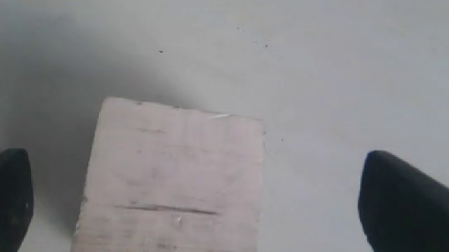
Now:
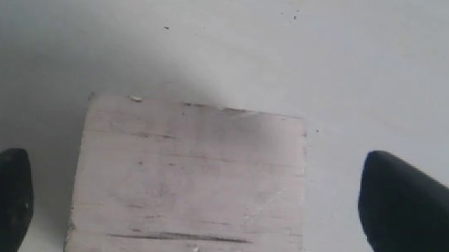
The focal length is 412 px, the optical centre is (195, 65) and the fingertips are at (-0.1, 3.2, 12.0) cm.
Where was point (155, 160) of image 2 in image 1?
[150, 149]
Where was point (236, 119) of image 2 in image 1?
[213, 119]
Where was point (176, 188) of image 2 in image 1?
[166, 171]
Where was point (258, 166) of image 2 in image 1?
[228, 155]
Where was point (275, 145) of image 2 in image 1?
[241, 140]
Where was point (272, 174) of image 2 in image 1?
[238, 162]
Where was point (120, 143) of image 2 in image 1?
[124, 136]
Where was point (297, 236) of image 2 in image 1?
[256, 210]
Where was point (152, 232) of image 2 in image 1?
[146, 204]
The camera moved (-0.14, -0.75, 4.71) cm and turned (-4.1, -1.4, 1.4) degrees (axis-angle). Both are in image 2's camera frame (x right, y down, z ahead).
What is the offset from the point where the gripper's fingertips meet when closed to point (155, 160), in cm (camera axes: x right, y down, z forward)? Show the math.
Match in image 1: (150, 149)
Lens distortion: small
With the camera's turn undone = (150, 149) rotated by (4.1, 1.4, -1.4) degrees = (162, 119)
Disparity in y = 119 - 160 = -41 px
Pixels from centre = 119 - 65 = 54 px
Depth = (focal length × move down - pixels from centre × move ahead) / disparity = (412 × (-0.75) - 54 × 4.71) / (-41) = (-309 - 254.34) / (-41) = -563.34 / (-41) = 13.7 cm
Right of the camera = (x - centre x) × depth / focal length = (155 - 195) × 13.7 / 412 = -1.3 cm
Down from the camera = (y - centre y) × depth / focal length = (160 - 65) × 13.7 / 412 = 3.2 cm
From the fingertips = (right, down, depth) - fingertips = (-1.3, 3.2, 13.7) - (-0.1, 3.2, 12.0) = (-1.2, 0.0, 1.7) cm
Between the fingers? no
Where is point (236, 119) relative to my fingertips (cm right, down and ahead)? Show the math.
Match in image 1: (213, 119)
Lens distortion: small
With the camera's turn undone = (213, 119) rotated by (4.1, 1.4, -1.4) degrees = (224, 89)
Disparity in y = 89 - 119 = -30 px
Pixels from centre = 89 - 65 = 24 px
Depth = (focal length × move down - pixels from centre × move ahead) / disparity = (412 × (-0.75) - 24 × 4.71) / (-30) = (-309 - 113.04) / (-30) = -422.04 / (-30) = 14.1 cm
Right of the camera = (x - centre x) × depth / focal length = (236 - 195) × 14.1 / 412 = 1.4 cm
Down from the camera = (y - centre y) × depth / focal length = (119 - 65) × 14.1 / 412 = 1.8 cm
From the fingertips = (right, down, depth) - fingertips = (1.4, 1.8, 14.1) - (-0.1, 3.2, 12.0) = (1.5, -1.4, 2.1) cm
Between the fingers? no
